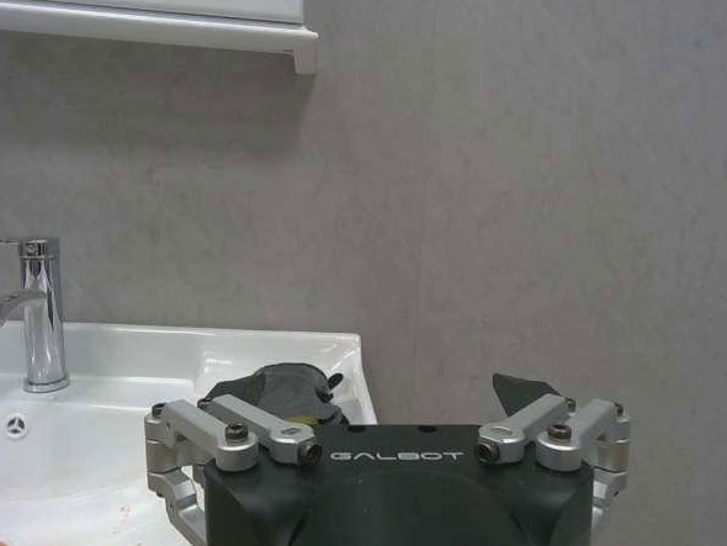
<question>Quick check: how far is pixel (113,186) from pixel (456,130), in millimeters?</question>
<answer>491</answer>
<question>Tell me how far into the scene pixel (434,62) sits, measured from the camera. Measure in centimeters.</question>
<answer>68.1</answer>
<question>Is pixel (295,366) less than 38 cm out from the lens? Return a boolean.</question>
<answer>False</answer>
